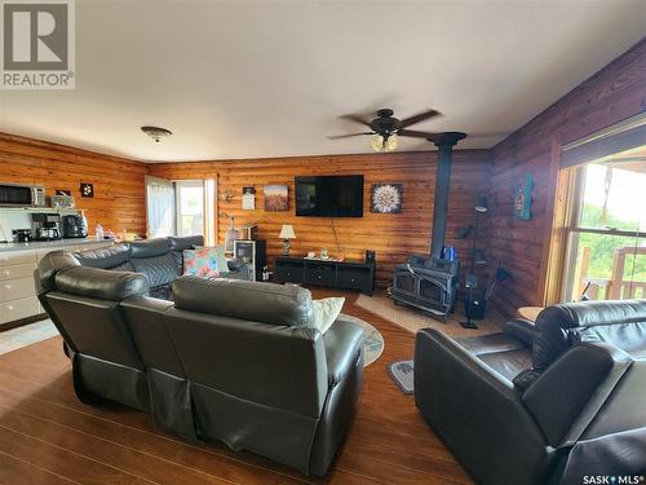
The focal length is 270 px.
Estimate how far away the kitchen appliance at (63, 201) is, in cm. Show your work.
Endpoints: (50, 201), (74, 201)
True size ≈ 35.9 cm
Size in the image = 74 − 50 = 24 px
Distance from the camera = focal length × true size ÷ size in the image = 270 × 35.9 ÷ 24 = 403.9 cm
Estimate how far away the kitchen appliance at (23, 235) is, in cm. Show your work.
Endpoints: (12, 235), (32, 235)
True size ≈ 27.6 cm
Size in the image = 32 − 12 = 20 px
Distance from the camera = focal length × true size ÷ size in the image = 270 × 27.6 ÷ 20 = 372.6 cm
